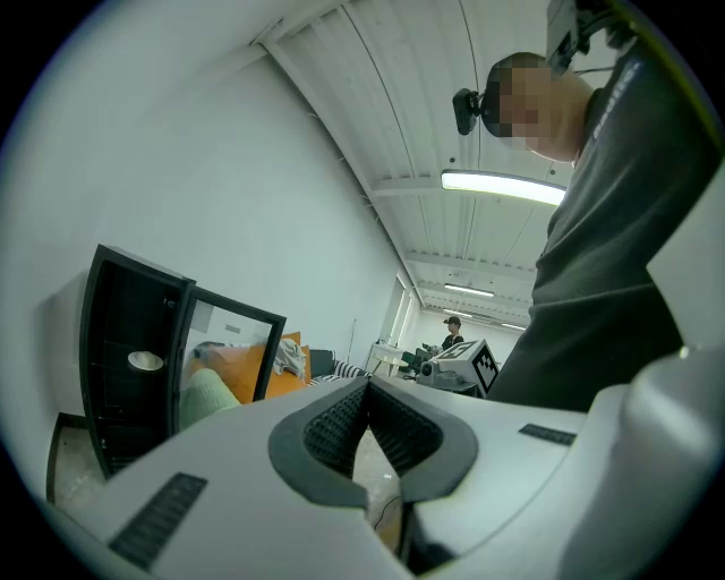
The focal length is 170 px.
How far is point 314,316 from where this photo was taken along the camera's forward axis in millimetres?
1777

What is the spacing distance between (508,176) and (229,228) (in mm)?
2119

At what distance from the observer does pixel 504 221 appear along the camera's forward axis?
177.5 cm

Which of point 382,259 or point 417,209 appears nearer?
point 417,209

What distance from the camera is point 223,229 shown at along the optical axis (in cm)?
90.1

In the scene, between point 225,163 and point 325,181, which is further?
point 325,181

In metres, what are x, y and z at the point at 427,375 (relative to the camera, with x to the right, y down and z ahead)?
(0.082, 0.113, 0.208)

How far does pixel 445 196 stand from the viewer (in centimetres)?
185.2

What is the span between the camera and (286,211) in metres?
1.271

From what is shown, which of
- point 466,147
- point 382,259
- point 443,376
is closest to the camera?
point 443,376

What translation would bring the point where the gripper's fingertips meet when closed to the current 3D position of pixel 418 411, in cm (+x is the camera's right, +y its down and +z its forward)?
(1.3, -0.5, -5.2)

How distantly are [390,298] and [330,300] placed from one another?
5.626 ft

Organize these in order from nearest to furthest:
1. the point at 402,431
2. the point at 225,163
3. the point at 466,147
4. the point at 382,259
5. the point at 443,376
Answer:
the point at 402,431, the point at 443,376, the point at 225,163, the point at 466,147, the point at 382,259

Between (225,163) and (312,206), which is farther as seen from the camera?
(312,206)

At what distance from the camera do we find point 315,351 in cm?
181.4

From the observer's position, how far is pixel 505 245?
2139 millimetres

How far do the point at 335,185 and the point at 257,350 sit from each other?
70.20 inches

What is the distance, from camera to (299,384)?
98.0cm

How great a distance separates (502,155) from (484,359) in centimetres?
197.2

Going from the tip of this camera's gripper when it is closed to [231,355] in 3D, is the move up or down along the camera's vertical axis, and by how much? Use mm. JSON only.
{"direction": "down", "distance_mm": 175}

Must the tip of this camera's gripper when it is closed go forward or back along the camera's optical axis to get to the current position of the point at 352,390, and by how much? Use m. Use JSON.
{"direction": "back", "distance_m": 0.026}

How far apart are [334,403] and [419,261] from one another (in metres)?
3.458

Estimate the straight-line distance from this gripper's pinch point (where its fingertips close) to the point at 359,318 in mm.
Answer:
2484

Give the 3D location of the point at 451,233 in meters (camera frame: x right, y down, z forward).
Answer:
(1.344, -0.911, 2.469)

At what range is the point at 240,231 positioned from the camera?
3.294ft

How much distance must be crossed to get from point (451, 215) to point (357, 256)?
4.689 feet

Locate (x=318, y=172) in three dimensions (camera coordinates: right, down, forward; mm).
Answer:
(-465, -1165, 1449)
